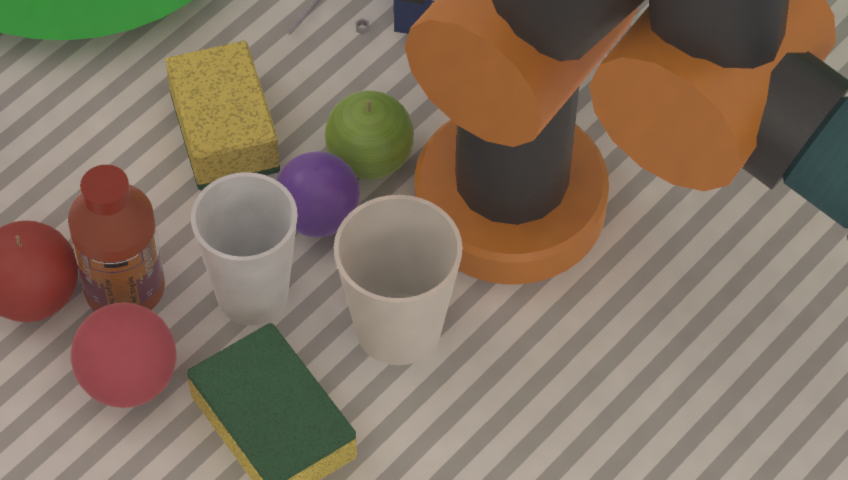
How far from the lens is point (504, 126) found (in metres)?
1.358

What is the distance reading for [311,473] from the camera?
55.13 inches

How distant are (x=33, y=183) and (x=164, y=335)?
0.192 m

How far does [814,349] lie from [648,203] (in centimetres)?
15.4

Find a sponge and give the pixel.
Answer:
[222, 113]

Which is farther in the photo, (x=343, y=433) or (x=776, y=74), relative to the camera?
(x=343, y=433)

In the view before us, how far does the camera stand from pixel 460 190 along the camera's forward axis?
1.491 metres

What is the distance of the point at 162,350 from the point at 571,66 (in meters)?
0.313

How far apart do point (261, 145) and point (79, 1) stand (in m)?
0.206

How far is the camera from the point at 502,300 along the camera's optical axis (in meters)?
1.491

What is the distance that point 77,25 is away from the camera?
159.5 cm

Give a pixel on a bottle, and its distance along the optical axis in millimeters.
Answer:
(115, 241), 1410 millimeters

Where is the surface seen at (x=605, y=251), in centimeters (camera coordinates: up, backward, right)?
(-0.8, -151.3, 12.2)

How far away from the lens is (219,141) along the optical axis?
1.512 meters

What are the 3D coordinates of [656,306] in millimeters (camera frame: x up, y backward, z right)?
(-44, -1490, 154)

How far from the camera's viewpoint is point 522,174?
143.5 centimetres

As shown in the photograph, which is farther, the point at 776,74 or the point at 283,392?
the point at 283,392

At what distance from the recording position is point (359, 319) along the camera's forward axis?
142.4 centimetres

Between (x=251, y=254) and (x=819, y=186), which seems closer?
(x=819, y=186)
